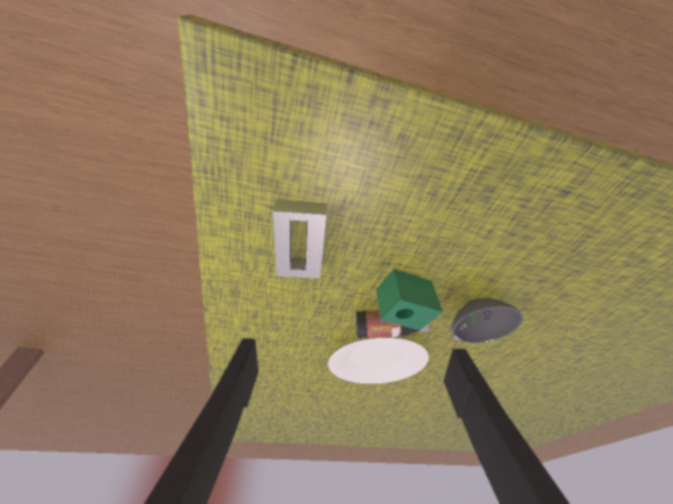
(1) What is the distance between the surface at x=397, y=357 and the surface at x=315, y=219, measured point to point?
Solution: Approximately 0.393 m
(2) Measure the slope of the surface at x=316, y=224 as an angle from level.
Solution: Approximately 0°
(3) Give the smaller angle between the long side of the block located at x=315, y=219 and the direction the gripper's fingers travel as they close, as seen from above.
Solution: Approximately 86°
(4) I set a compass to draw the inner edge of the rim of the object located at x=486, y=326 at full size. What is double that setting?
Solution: Approximately 0.095 m
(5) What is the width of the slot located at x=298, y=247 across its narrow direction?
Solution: Approximately 0.021 m
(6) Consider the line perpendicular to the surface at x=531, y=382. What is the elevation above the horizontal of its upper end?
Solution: Approximately 90°
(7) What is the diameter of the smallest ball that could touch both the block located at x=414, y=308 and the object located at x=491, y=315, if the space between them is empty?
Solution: Approximately 0.057 m
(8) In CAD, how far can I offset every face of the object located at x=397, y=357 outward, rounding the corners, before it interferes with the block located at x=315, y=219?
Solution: Approximately 0.185 m
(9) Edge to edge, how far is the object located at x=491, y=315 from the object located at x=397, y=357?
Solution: Approximately 0.073 m
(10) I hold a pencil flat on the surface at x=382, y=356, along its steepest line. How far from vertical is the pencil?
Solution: Approximately 90°
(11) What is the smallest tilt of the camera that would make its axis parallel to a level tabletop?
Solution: Approximately 47°
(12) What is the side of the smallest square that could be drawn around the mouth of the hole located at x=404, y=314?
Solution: Approximately 0.025 m
